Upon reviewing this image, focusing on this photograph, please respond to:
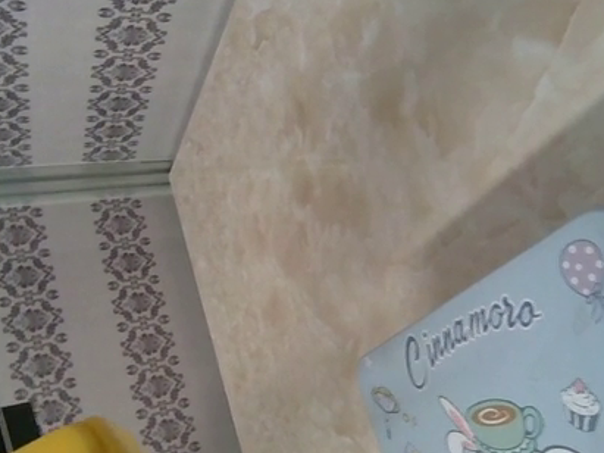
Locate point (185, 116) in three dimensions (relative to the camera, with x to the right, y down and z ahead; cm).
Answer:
(-14.9, -14.0, 77.5)

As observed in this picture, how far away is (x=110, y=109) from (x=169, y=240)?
0.21 metres

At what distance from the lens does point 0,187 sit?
2.573 ft

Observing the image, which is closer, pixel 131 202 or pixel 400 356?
pixel 400 356

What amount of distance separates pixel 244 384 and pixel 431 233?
0.40 metres

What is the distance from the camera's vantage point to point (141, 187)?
865 millimetres

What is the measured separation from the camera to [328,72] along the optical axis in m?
0.43

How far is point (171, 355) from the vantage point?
792 mm

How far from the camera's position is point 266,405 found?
2.021ft

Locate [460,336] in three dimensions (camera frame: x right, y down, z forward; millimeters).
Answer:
(61, 42, 217)

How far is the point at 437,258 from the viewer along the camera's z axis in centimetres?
34.1

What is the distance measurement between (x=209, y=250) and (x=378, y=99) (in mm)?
398

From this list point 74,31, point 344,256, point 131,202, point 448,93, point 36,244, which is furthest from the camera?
point 131,202

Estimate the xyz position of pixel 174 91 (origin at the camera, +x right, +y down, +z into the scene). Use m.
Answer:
(-0.155, -0.162, 0.735)

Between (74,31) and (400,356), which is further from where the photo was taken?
(74,31)

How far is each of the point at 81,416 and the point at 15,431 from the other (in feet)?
1.83

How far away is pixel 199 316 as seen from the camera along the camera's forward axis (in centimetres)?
82.8

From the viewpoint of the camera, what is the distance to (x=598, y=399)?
0.540ft

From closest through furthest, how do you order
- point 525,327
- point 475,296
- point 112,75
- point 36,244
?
point 525,327, point 475,296, point 112,75, point 36,244

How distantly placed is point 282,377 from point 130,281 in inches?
13.36

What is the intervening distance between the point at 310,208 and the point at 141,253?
1.429 feet

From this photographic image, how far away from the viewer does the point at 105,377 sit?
29.49 inches

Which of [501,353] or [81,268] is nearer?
[501,353]
